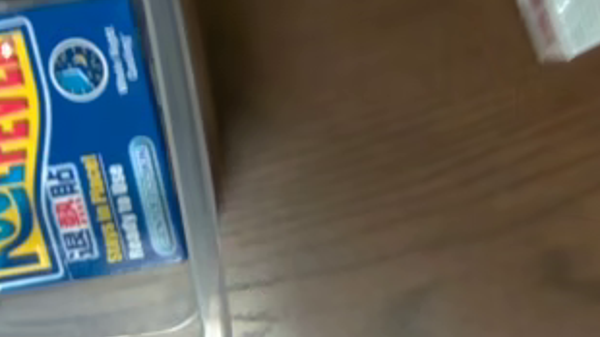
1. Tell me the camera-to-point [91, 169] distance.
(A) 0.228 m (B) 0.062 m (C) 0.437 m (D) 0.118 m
(A) 0.228 m
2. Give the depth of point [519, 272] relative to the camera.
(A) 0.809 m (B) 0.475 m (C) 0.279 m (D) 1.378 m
(C) 0.279 m
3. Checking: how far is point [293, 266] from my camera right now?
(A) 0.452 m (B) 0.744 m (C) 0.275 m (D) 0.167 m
(C) 0.275 m
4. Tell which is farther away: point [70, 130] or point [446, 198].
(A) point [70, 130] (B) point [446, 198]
(B) point [446, 198]
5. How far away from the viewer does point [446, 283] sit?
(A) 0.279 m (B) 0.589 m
(A) 0.279 m
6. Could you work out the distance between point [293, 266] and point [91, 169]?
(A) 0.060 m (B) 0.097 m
(B) 0.097 m
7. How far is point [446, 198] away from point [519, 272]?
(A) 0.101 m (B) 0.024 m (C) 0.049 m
(C) 0.049 m
